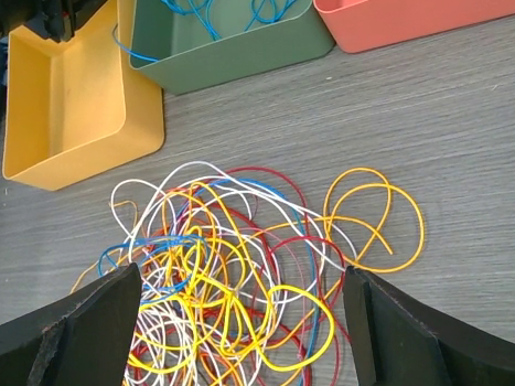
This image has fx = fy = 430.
the orange bin at x=374, y=6 side-to-side offset	right 8.7 centimetres
gripper lateral delta to the green tray at x=195, y=61	left 4.6 centimetres
axial distance tip to the yellow bin at x=85, y=114	34.5 centimetres
